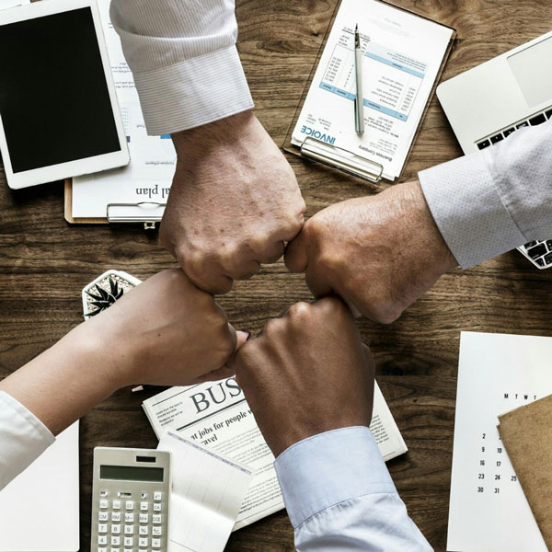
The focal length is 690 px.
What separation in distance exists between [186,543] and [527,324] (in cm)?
62

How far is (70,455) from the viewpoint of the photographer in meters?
1.07

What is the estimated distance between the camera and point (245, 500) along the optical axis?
1.07 m

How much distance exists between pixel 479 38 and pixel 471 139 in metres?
0.17

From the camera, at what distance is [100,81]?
109 centimetres

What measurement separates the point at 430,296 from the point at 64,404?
0.57 meters

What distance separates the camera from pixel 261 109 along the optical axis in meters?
1.11

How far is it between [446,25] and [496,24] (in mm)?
77

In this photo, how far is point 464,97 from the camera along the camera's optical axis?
1067 mm

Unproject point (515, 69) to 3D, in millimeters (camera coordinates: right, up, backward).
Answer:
(368, 317, -1060)

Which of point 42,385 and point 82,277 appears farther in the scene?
point 82,277

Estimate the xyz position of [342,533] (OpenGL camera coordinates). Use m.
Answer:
(0.08, -0.30, -0.79)

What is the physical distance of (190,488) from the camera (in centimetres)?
106

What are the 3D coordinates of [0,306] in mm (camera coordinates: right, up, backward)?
(-439, -49, -1101)

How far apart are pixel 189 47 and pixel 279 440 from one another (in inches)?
20.1

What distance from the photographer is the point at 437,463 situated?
1080 mm

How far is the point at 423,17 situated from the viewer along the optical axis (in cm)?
110

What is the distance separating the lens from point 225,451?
1082 millimetres

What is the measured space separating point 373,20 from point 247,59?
21 centimetres

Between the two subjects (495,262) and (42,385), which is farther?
(495,262)
